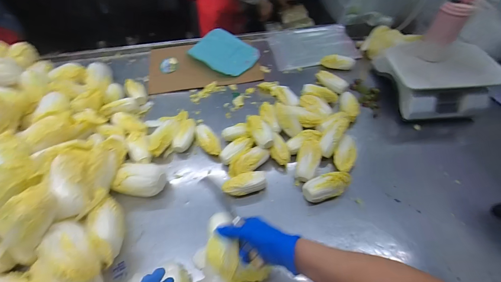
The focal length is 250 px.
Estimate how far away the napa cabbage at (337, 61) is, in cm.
92.6
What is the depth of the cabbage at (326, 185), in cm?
61.9
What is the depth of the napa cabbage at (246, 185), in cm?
63.7
